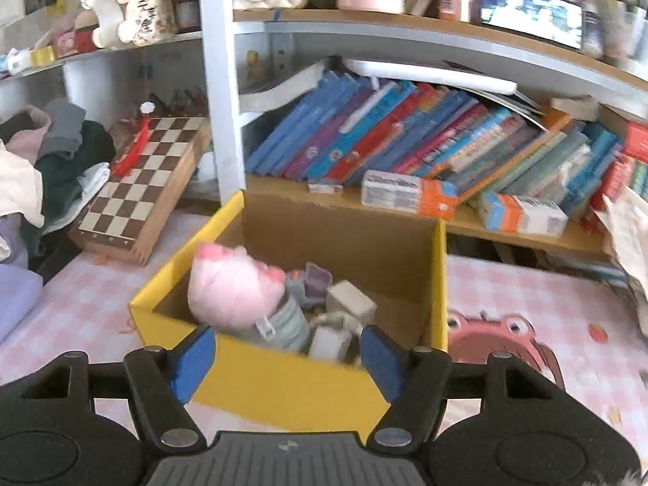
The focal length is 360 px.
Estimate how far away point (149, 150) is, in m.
0.569
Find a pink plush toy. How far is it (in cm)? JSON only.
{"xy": [231, 291], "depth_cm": 29.0}
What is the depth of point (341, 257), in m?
0.431
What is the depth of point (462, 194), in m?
0.535
